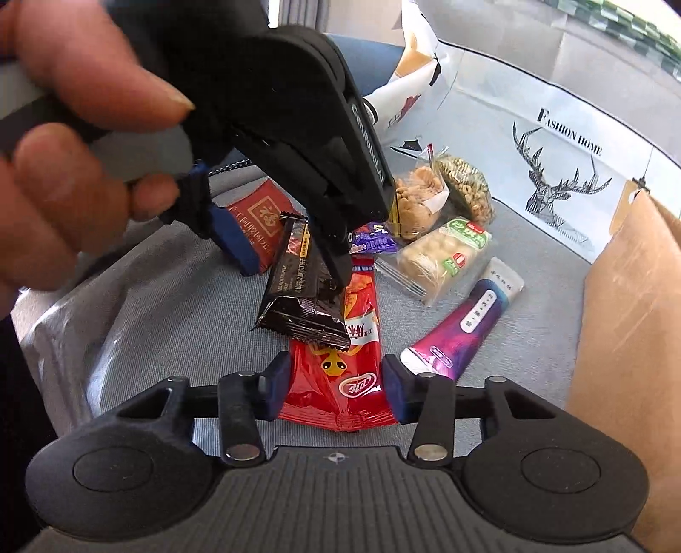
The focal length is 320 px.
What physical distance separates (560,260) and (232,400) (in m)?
0.37

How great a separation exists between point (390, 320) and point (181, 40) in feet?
0.64

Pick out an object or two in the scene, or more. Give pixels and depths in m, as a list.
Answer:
- purple tube (464,323): 0.203 m
- long red packet (341,370): 0.165 m

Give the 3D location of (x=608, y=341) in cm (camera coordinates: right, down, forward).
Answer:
(19.3, 4.0, 16.3)

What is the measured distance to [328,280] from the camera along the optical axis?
7.42 inches

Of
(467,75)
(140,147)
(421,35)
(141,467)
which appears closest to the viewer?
(141,467)

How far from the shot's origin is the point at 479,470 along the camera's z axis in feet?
0.16

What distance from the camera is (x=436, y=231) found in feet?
0.83

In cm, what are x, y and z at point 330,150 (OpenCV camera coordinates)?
(-0.2, -4.6, 10.2)

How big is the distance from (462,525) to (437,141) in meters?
0.55

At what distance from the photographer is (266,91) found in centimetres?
8.5

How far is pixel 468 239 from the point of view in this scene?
0.25 meters

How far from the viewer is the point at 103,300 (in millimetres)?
155

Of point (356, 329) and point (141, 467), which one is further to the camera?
point (356, 329)

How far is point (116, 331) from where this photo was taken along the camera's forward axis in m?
0.15

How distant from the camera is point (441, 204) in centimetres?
25.7

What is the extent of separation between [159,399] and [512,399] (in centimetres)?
10.1

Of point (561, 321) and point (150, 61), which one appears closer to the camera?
point (150, 61)
